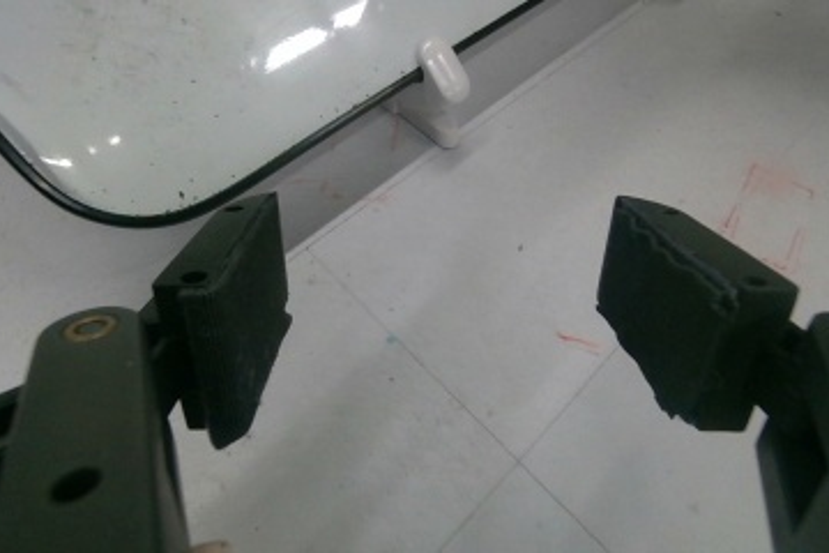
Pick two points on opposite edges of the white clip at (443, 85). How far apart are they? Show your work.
Physical span ≈ 3.1 cm
Edge pixels: (420, 131), (458, 56)
Apparent span = √((458 - 420)² + (131 - 56)²) = 84 px
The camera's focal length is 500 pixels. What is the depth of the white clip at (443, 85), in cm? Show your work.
Distance = focal length · physical span / apparent span = 500 · 3.1 / 84 = 18.5 cm
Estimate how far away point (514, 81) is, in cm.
21.2
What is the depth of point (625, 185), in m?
0.187
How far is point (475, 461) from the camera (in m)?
0.136
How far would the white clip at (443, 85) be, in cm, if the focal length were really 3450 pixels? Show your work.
Distance = focal length · physical span / apparent span = 3450 · 3.1 / 84 = 127.3 cm
